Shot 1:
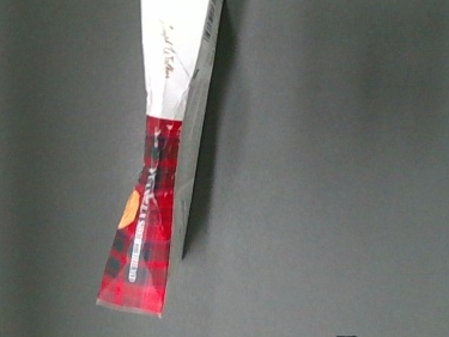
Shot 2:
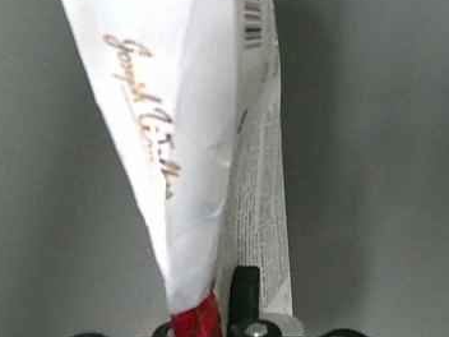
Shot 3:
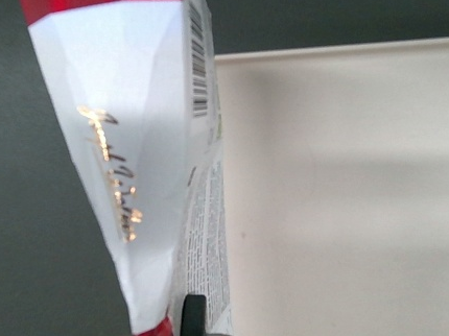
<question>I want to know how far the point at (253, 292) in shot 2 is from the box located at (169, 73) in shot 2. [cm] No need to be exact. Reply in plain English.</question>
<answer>It's about 7 cm.</answer>
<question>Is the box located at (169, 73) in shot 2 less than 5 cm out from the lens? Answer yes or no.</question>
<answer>no</answer>
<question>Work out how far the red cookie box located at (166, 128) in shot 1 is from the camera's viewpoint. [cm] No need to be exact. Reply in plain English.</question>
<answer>26 cm.</answer>
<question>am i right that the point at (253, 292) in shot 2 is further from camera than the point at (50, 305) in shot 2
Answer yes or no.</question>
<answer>no</answer>
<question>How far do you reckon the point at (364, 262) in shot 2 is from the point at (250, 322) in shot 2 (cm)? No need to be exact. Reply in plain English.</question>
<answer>About 17 cm, straight-line.</answer>
